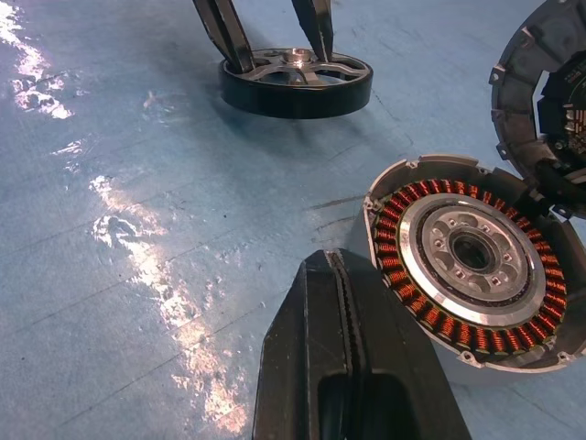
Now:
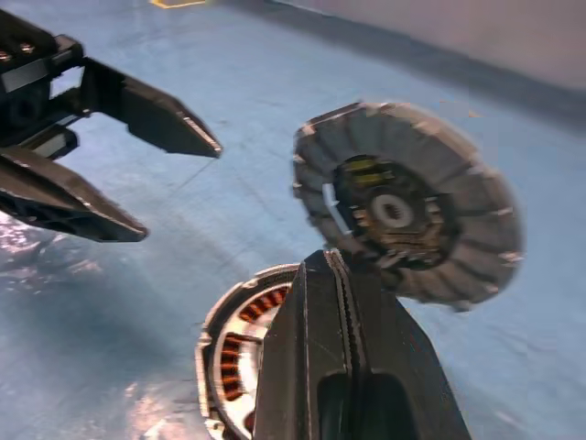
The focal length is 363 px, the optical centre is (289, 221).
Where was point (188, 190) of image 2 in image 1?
hidden
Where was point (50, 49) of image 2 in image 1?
out of view
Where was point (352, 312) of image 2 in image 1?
on the gripper
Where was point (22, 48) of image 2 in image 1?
out of view
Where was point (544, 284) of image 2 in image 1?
out of view
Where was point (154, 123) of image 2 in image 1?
out of view
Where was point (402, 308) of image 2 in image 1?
on the gripper
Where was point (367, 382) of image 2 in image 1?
on the gripper
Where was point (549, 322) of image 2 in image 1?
out of view
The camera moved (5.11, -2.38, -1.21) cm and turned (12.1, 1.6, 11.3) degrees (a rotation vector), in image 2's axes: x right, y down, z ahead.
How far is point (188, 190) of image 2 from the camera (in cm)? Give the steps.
Same point in image 1: hidden, so can't triangulate
Estimated depth ≈ 26.4 cm
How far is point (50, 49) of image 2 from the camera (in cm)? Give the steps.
Same point in image 1: out of view, so can't triangulate
Estimated depth ≈ 14.2 cm
